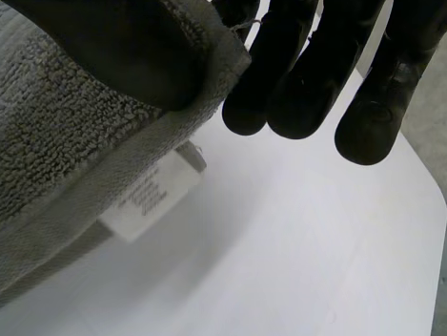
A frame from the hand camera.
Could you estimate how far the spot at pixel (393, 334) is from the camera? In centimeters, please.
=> Approximately 33.3 centimeters.
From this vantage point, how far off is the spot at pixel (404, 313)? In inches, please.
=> Approximately 14.2 inches.
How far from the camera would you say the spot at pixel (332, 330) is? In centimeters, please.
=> Approximately 28.1 centimeters.
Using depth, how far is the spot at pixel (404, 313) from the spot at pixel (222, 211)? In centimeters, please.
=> Approximately 23.4 centimeters.
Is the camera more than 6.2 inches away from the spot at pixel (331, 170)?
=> Yes.
